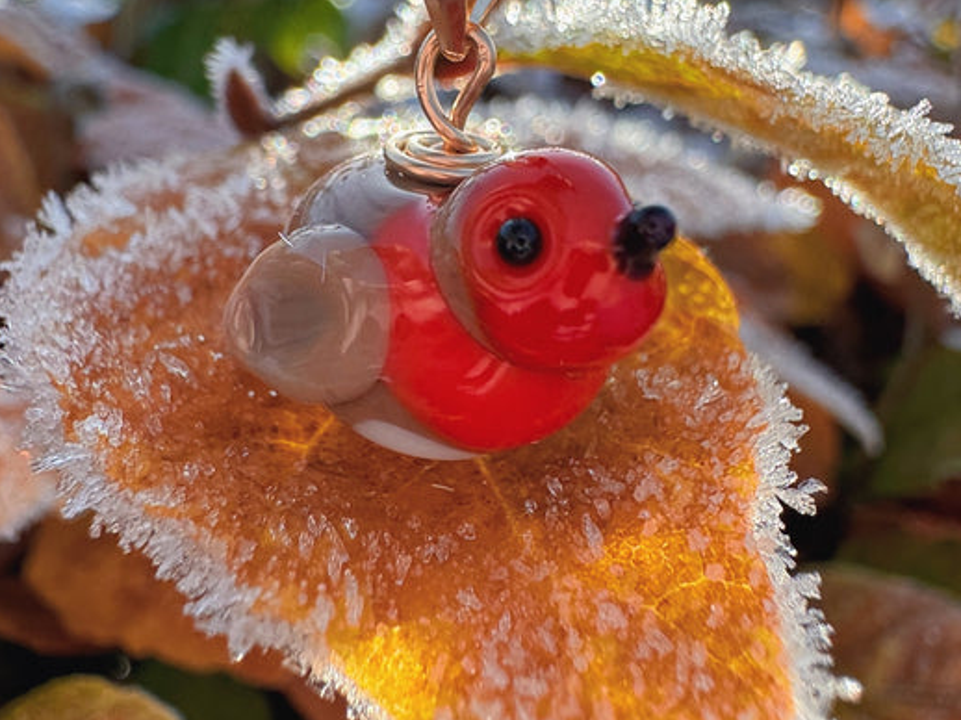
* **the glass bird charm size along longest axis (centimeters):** 2.0
